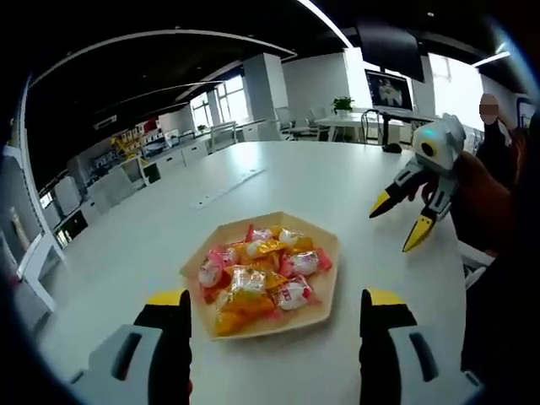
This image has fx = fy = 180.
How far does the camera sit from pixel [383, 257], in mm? Approx. 213 mm
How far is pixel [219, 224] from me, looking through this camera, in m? Approx. 0.359 m
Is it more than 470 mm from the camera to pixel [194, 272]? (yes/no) No
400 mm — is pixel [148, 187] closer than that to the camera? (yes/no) No
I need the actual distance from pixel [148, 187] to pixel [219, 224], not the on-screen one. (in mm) Approx. 692 mm
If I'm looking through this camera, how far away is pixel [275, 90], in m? Approx. 3.597 m
